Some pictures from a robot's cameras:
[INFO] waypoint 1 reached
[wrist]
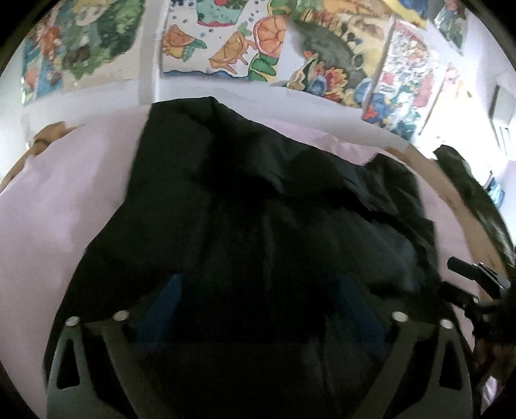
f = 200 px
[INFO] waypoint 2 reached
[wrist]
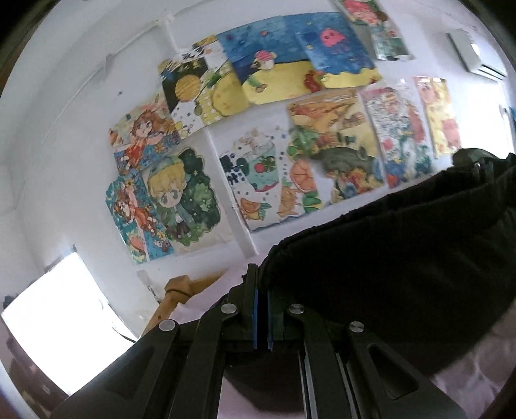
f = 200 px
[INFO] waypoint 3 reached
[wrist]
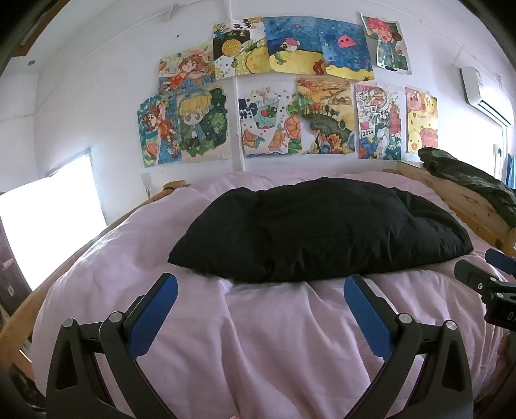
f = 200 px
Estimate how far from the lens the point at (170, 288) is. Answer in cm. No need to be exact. 10 cm
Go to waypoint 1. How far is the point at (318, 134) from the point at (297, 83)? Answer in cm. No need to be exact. 14 cm
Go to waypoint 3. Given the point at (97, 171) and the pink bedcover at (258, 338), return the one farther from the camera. the point at (97, 171)
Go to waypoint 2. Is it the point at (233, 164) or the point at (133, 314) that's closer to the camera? the point at (233, 164)
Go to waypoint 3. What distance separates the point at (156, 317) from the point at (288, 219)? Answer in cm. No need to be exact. 22 cm
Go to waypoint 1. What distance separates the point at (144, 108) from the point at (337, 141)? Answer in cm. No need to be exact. 44 cm
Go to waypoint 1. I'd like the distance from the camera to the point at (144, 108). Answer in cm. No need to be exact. 29 cm
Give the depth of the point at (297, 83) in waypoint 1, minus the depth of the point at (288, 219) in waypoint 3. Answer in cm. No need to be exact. 12 cm
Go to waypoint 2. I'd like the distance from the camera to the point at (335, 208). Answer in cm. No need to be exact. 65 cm
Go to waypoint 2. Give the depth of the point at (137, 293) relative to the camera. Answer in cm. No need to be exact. 79 cm
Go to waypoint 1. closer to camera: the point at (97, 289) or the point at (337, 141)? the point at (97, 289)
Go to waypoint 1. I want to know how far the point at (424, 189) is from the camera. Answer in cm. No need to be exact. 36 cm
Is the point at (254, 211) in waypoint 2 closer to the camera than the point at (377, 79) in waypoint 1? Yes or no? no
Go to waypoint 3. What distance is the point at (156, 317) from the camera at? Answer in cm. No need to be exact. 8 cm
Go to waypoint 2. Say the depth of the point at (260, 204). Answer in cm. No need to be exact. 64 cm
